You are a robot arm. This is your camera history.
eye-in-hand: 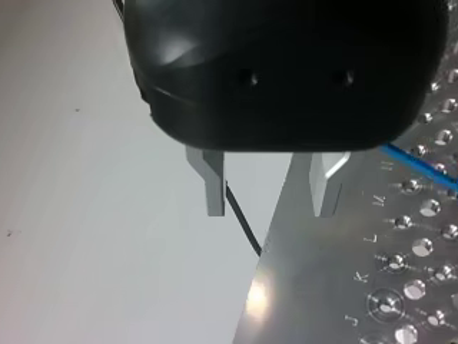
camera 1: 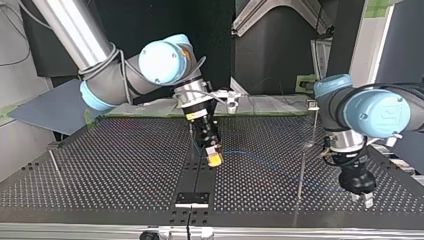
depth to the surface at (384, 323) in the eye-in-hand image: 18.6 centimeters
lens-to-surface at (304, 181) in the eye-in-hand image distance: 23.0 centimeters
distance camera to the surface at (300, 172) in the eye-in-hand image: 23.4 centimeters
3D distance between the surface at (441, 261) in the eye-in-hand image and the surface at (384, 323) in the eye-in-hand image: 3.8 centimeters
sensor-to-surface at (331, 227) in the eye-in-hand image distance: 21.4 centimeters
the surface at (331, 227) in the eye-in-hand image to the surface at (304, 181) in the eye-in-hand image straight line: 3.0 centimeters
